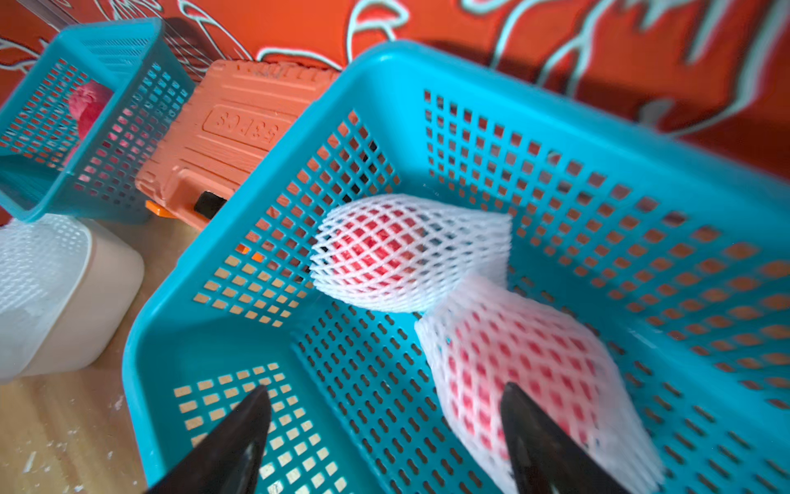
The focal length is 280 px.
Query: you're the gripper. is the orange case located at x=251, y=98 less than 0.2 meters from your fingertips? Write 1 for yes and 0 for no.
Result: 0
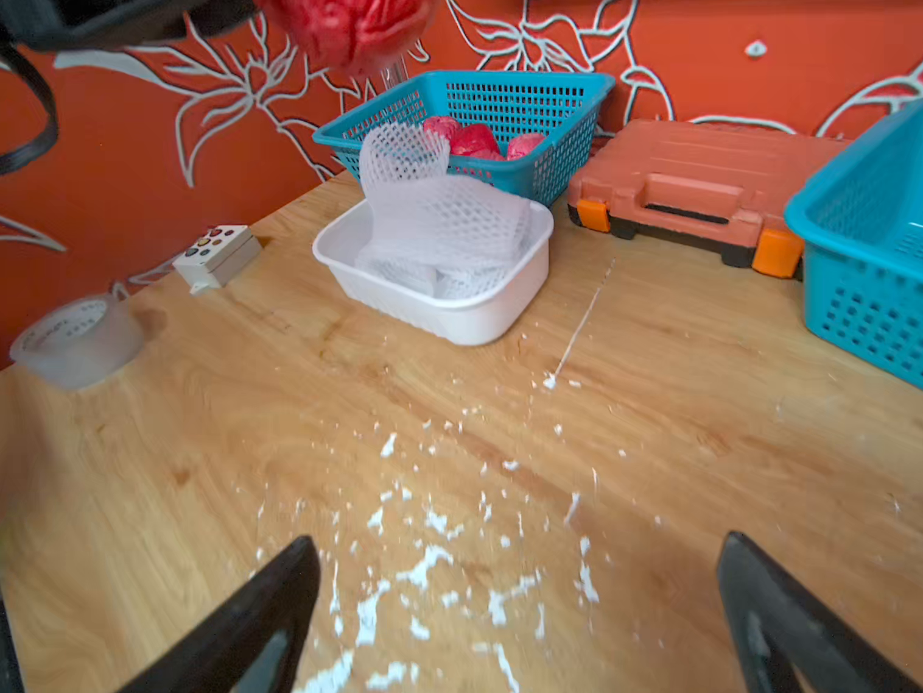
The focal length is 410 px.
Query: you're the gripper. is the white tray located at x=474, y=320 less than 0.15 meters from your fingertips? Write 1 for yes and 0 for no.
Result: 0
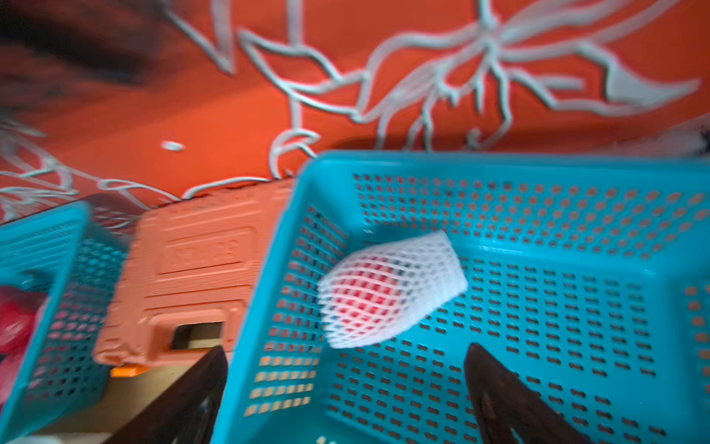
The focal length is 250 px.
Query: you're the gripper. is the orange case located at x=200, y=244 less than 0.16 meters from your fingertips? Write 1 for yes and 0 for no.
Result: 0
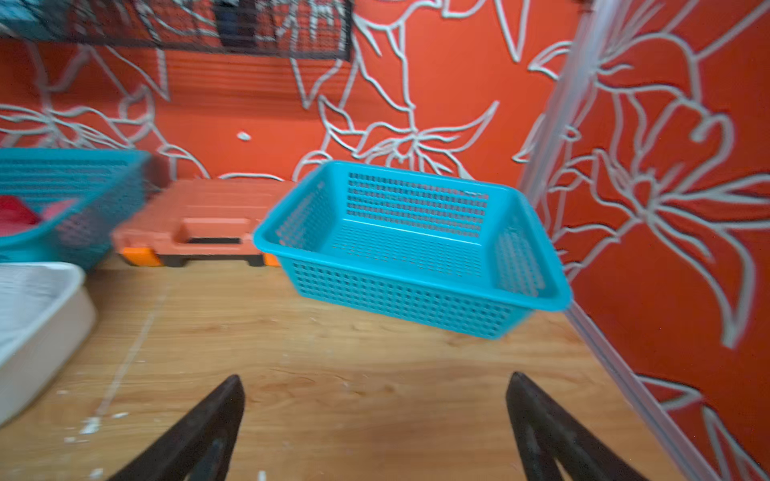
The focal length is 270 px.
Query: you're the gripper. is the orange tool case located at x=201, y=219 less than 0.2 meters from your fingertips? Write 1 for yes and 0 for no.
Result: 0
